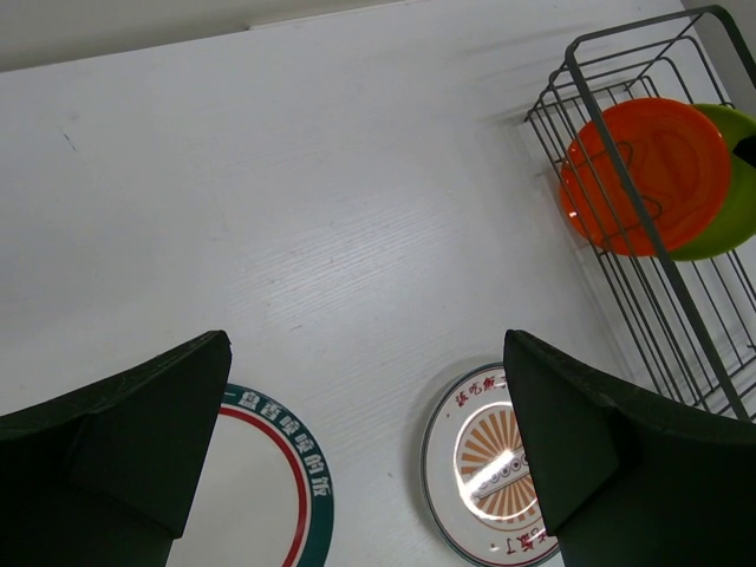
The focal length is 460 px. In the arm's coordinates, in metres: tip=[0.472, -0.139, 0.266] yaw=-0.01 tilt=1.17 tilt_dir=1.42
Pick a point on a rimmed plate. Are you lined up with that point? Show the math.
Rimmed plate: pixel (478, 493)
Where the gripper would land if lowered straight down: (279, 384)
Gap right in the picture ~ 0.178 m
Gap up in the picture ~ -0.092 m
Picture right, in the arm's axes = (cos(yaw), sin(yaw)) = (cos(-0.01), sin(-0.01)) = (1.000, -0.010)
Picture up, in the arm's axes = (-sin(yaw), cos(yaw)) = (0.010, 1.000)
Move = gap right * picture right + gap up * picture up = 0.178 * (1.000, -0.010) + (-0.092) * (0.010, 1.000) = (0.177, -0.094) m
New position = tip + move = (0.472, -0.139) + (0.177, -0.094) = (0.649, -0.233) m
Distance to move = sqrt(0.177**2 + (-0.094)**2) = 0.200 m
Lined up (within 0.02 m)? 0.200 >= 0.02, so no
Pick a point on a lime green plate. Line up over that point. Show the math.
Lime green plate: pixel (734, 225)
Where the gripper would land if lowered straight down: (279, 384)
Gap right in the picture ~ 0.392 m
Gap up in the picture ~ 0.142 m
Picture right, in the arm's axes = (cos(yaw), sin(yaw)) = (cos(-0.01), sin(-0.01)) = (1.000, -0.010)
Picture up, in the arm's axes = (-sin(yaw), cos(yaw)) = (0.010, 1.000)
Move = gap right * picture right + gap up * picture up = 0.392 * (1.000, -0.010) + 0.142 * (0.010, 1.000) = (0.393, 0.138) m
New position = tip + move = (0.472, -0.139) + (0.393, 0.138) = (0.865, -0.001) m
Distance to move = sqrt(0.393**2 + 0.138**2) = 0.417 m
Lined up before moving (within 0.02 m)? 0.417 >= 0.02, so no
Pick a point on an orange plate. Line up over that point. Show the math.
Orange plate: pixel (673, 150)
Where the gripper would land if lowered straight down: (279, 384)
Gap right in the picture ~ 0.328 m
Gap up in the picture ~ 0.205 m
Picture right, in the arm's axes = (cos(yaw), sin(yaw)) = (cos(-0.01), sin(-0.01)) = (1.000, -0.010)
Picture up, in the arm's axes = (-sin(yaw), cos(yaw)) = (0.010, 1.000)
Move = gap right * picture right + gap up * picture up = 0.328 * (1.000, -0.010) + 0.205 * (0.010, 1.000) = (0.330, 0.202) m
New position = tip + move = (0.472, -0.139) + (0.330, 0.202) = (0.802, 0.063) m
Distance to move = sqrt(0.330**2 + 0.202**2) = 0.387 m
Lined up before moving (within 0.02 m)? 0.387 >= 0.02, so no
